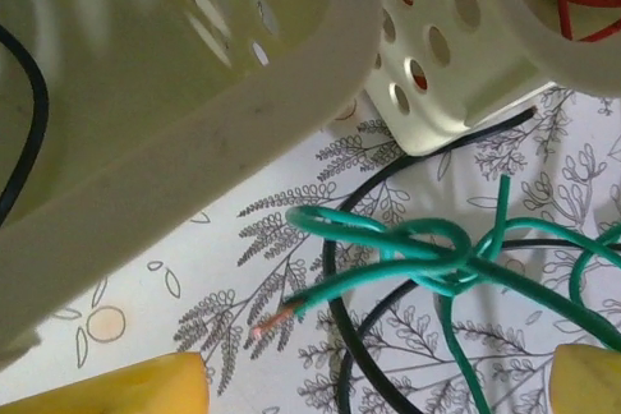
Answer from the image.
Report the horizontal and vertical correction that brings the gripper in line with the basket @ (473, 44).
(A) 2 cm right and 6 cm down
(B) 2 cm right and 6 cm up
(B) 2 cm right and 6 cm up
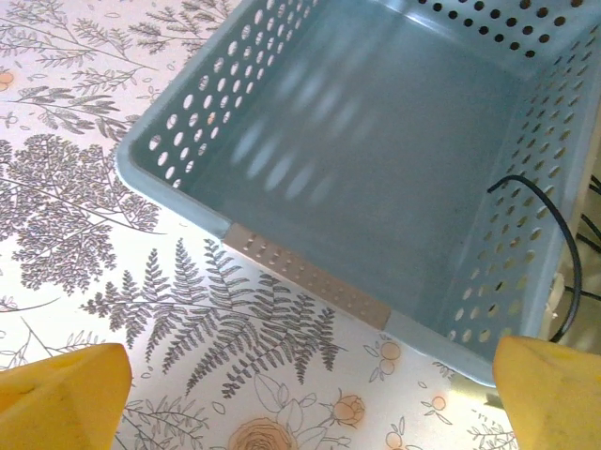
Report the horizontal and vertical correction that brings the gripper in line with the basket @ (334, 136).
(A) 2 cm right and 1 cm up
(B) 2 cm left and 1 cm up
(A) 2 cm right and 1 cm up
